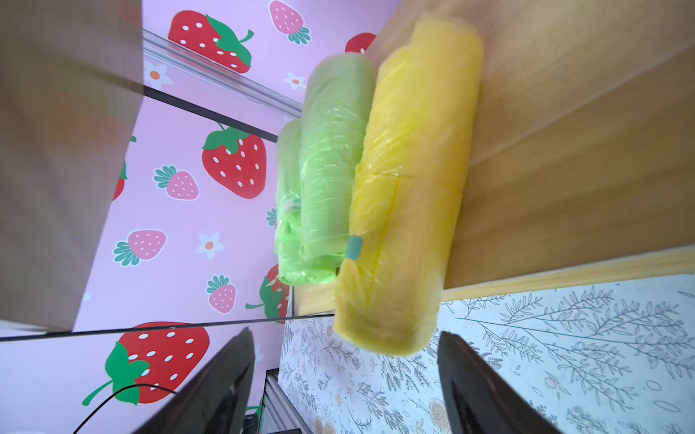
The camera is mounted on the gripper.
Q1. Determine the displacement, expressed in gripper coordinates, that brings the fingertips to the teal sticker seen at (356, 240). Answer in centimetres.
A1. It's 1 cm right, 3 cm up and 3 cm forward.

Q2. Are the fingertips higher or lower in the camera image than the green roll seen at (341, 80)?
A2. The fingertips are lower in the camera image.

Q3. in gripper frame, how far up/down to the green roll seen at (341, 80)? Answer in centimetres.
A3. In the gripper's own frame, the vertical correction needed to align with the green roll seen at (341, 80) is 9 cm up.

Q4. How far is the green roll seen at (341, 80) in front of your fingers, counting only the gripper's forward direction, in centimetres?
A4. Approximately 12 cm.

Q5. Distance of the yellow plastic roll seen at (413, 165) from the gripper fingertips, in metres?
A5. Distance is 0.08 m.

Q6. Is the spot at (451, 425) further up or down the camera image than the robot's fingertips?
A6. In the camera image, the spot at (451, 425) appears further down.

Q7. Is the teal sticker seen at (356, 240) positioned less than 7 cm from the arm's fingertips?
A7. yes

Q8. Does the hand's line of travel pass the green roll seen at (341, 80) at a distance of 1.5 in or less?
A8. no

